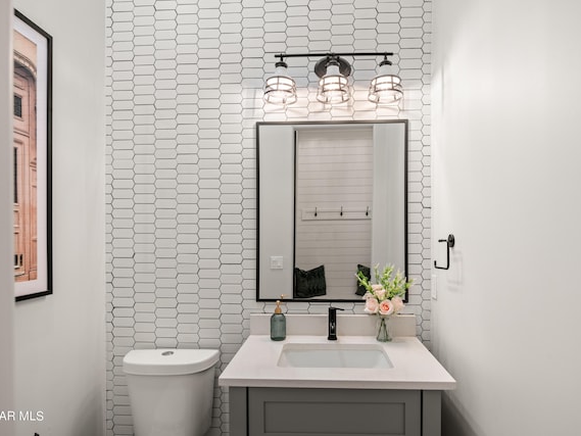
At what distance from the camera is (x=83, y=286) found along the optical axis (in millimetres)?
1948

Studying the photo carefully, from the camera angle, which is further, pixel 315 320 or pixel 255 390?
pixel 315 320

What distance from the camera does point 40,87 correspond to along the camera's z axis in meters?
1.63

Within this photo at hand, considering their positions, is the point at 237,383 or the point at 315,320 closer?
the point at 237,383

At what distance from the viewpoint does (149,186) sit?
2.13 m

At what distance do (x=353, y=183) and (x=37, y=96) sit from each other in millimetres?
1408

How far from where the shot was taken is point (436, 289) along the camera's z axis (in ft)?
6.39

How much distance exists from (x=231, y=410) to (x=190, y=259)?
0.86 meters

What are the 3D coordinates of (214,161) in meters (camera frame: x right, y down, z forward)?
(-0.39, -0.29, 2.12)

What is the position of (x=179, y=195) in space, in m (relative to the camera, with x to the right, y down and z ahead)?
(-0.58, -0.12, 2.13)

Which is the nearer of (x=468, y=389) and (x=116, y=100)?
(x=468, y=389)

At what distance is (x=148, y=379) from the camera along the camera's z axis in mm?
1847

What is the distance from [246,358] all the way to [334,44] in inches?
62.0

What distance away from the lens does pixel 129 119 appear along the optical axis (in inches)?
84.5

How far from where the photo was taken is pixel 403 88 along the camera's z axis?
2.05m

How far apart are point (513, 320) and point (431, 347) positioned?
2.95 feet

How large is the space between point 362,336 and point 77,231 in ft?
4.74

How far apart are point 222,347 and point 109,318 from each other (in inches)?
23.9

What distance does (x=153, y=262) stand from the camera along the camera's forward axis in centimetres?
213

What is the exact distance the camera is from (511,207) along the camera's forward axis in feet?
3.90

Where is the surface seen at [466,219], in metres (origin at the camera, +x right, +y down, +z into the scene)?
(0.68, 0.00, 1.56)
